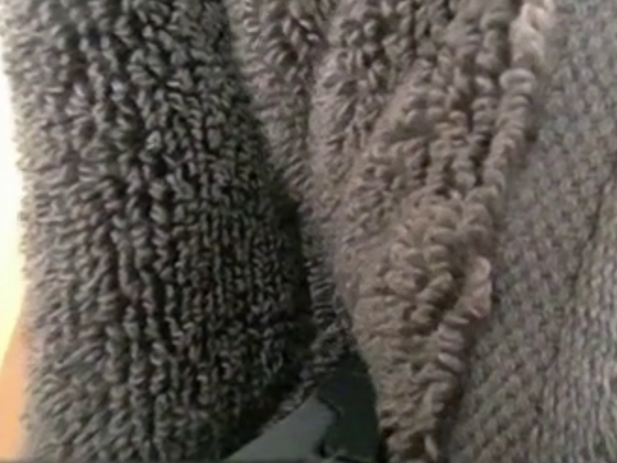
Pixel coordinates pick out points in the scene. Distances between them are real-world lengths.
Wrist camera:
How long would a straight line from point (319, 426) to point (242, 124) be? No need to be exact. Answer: 2 inches
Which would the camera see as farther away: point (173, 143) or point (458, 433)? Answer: point (173, 143)
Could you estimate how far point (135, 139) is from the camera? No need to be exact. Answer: 4 inches
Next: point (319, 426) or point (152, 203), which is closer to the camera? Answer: point (319, 426)
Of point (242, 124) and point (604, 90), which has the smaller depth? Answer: point (604, 90)
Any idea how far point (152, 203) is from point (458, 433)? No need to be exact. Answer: 2 inches
